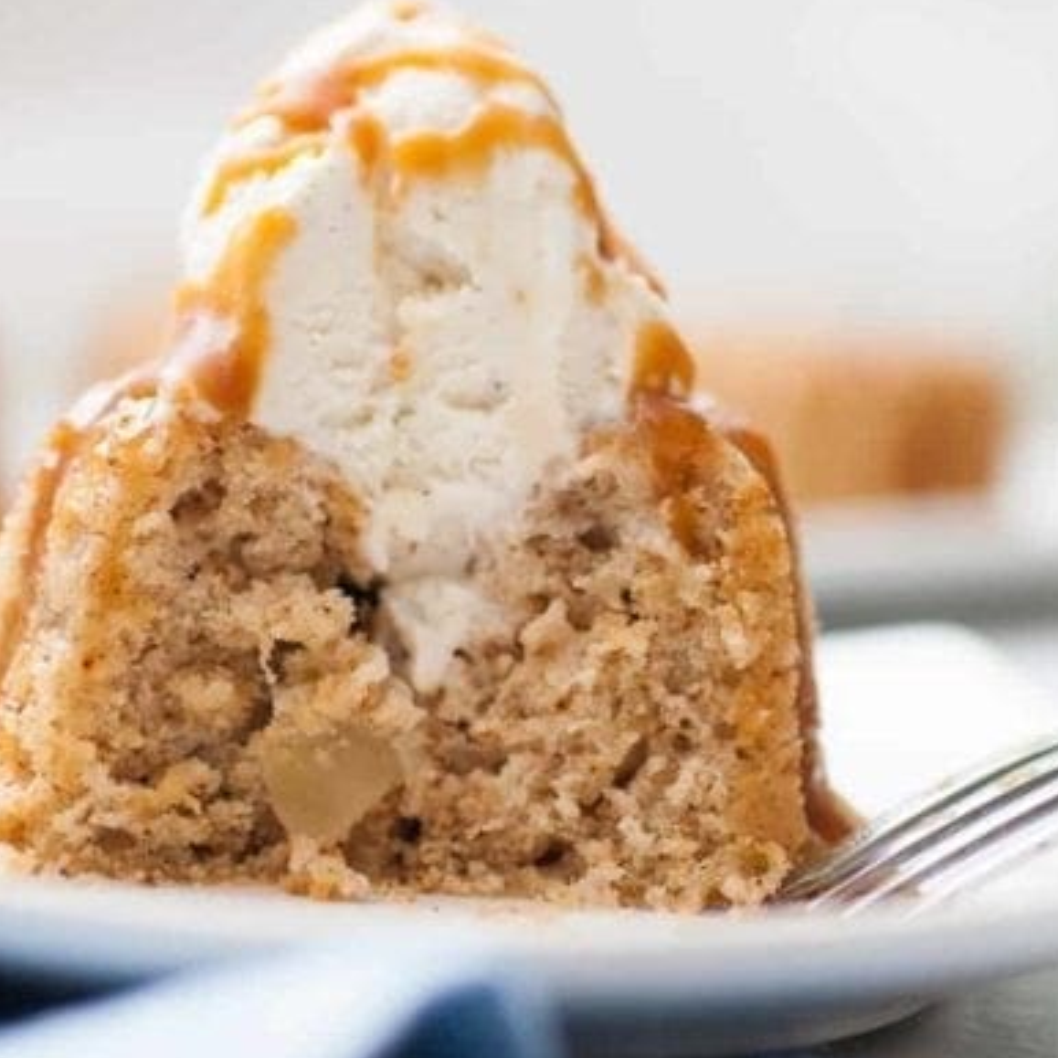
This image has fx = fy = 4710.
Question: Before I do anything, I need to know how wide the scoop of vanilla ice cream is.
A) 8.2 cm
B) 37.5 cm
C) 3.8 cm
D) 17.5 cm
Answer: C) 3.8 cm

Question: Give me a length estimate for the scoop of vanilla ice cream.
A) 0.7 cm
B) 1.5 cm
C) 6.3 cm
D) 3.1 cm
Answer: C) 6.3 cm

Question: Estimate the camera's range to the scoop of vanilla ice cream.
A) 197.8 cm
B) 45.4 cm
C) 94.8 cm
D) 21.8 cm
Answer: B) 45.4 cm

